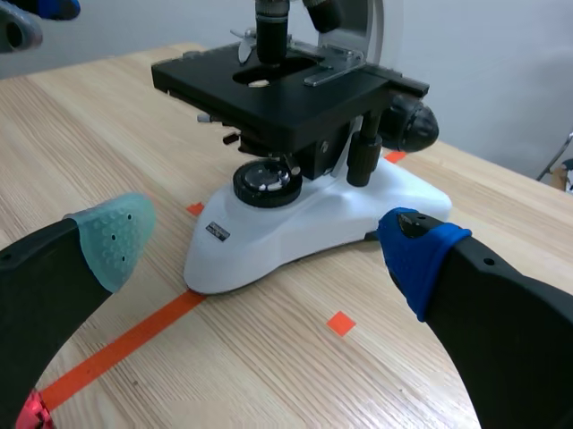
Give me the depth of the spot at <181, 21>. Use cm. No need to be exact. 102
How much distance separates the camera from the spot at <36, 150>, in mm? 492
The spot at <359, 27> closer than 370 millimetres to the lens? yep
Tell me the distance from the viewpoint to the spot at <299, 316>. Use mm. 318
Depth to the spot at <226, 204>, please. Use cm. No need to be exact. 33
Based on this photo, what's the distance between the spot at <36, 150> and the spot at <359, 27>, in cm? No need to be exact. 47
